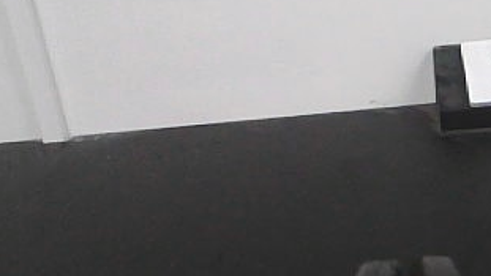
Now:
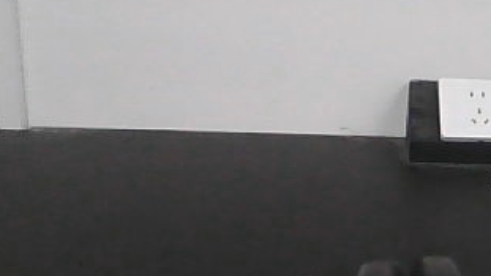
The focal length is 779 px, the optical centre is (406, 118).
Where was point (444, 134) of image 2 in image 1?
[472, 100]
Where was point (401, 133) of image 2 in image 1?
[432, 99]
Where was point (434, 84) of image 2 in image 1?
[457, 48]
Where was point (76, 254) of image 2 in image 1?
[134, 274]
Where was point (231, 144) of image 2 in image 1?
[265, 132]
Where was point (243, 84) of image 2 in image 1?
[269, 70]
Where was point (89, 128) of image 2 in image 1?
[127, 131]
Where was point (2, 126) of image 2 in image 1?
[45, 140]
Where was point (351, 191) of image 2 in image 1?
[387, 172]
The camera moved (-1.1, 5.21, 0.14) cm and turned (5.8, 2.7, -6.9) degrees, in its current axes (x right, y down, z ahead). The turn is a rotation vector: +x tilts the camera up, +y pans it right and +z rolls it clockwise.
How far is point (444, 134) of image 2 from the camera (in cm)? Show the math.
In image 1: (472, 100)
Lens distortion: small
Corrected for the turn = (472, 100) rotated by (-5.8, -2.7, 6.9) degrees = (432, 185)
Shift in y = 185 − 134 = 51 px
Pixels from centre = 185 − 118 = 67 px
Depth = (focal length × move down − pixels from centre × move ahead) ÷ shift = (779 × 5.21 − 67 × 0.14) ÷ 51 = (4058.59 − 9.38) ÷ 51 = 4049.21 ÷ 51 = 79.4 cm
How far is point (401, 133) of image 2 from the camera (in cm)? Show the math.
In image 1: (432, 99)
Lens distortion: small
Corrected for the turn = (432, 99) rotated by (-5.8, -2.7, 6.9) degrees = (393, 179)
Shift in y = 179 − 133 = 46 px
Pixels from centre = 179 − 118 = 61 px
Depth = (focal length × move down − pixels from centre × move ahead) ÷ shift = (779 × 5.21 − 61 × 0.14) ÷ 46 = (4058.59 − 8.54) ÷ 46 = 4050.05 ÷ 46 = 88.0 cm
